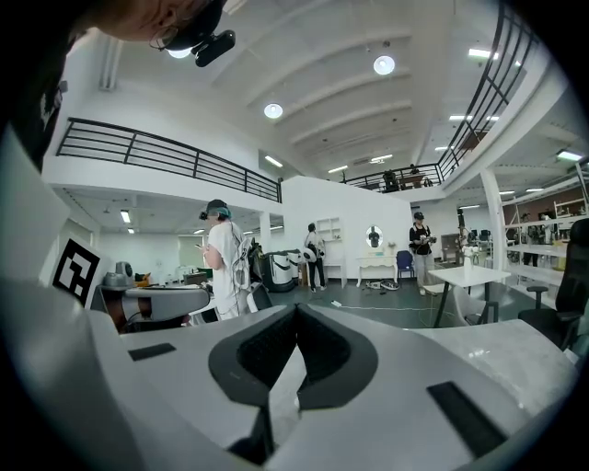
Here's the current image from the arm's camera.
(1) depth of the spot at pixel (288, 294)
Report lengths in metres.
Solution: 3.36 m.
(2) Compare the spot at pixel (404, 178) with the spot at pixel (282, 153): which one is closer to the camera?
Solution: The spot at pixel (404, 178).
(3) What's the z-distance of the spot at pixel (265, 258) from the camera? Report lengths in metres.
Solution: 3.55 m.
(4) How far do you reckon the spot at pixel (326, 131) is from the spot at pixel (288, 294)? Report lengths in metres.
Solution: 6.55 m.
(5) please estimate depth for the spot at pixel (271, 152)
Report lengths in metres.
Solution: 4.90 m.
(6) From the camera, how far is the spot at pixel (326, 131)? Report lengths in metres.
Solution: 5.16 m.
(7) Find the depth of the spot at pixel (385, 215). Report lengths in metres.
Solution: 3.40 m.
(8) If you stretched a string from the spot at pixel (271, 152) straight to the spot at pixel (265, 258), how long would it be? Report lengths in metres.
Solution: 4.11 m.
